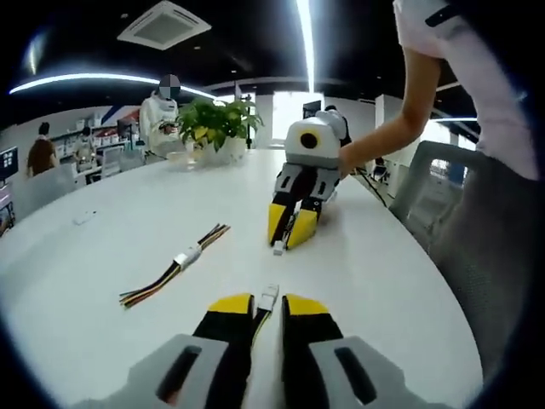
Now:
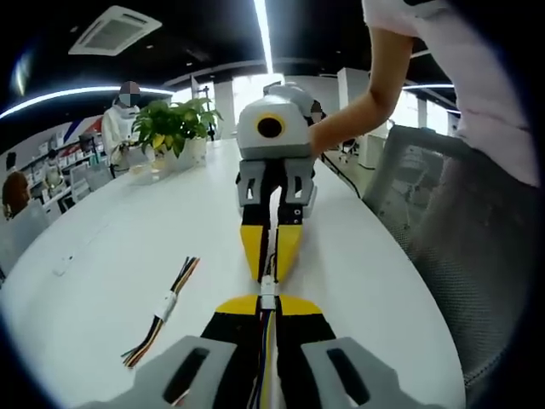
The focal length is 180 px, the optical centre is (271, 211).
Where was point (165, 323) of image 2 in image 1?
[181, 272]
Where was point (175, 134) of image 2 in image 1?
[218, 129]
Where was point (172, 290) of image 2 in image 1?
[199, 243]
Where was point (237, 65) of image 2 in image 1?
[279, 79]
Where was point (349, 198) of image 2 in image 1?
[376, 206]
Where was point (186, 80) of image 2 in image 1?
[229, 87]
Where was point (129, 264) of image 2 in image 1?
[155, 223]
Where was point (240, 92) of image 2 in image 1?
[280, 107]
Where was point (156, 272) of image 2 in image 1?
[183, 232]
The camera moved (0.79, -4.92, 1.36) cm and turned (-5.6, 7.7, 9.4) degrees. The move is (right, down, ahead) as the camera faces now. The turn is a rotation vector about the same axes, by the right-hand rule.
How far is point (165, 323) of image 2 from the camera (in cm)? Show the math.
In image 1: (181, 272)
Lens distortion: too large to triangulate
Depth by eye ≈ 12.5 cm
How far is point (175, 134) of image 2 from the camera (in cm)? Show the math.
In image 1: (218, 129)
Lens distortion: too large to triangulate
Depth by eye ≈ 54.4 cm
